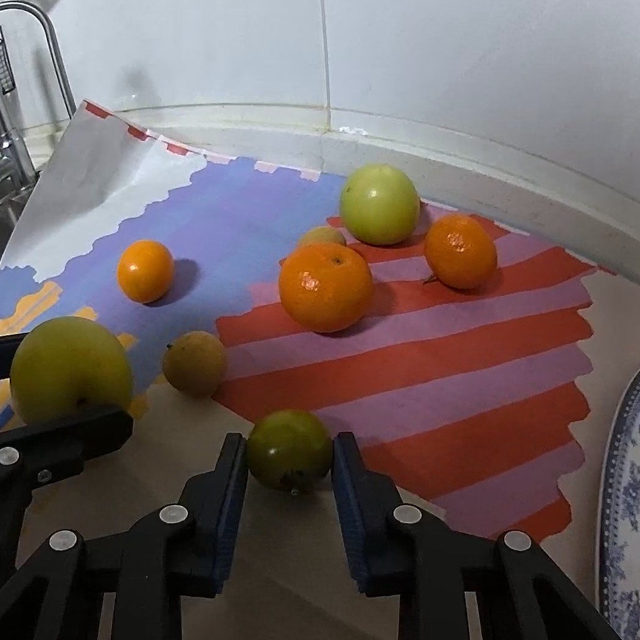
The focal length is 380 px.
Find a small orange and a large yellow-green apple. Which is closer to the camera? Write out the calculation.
Small orange: at (325, 285), depth ≈ 15.1 cm
Large yellow-green apple: at (69, 367), depth ≈ 10.9 cm
Depths: 10.9 < 15.1
Answer: large yellow-green apple
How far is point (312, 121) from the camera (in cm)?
25.3
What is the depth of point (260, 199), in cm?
25.9
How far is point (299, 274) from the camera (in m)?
0.156
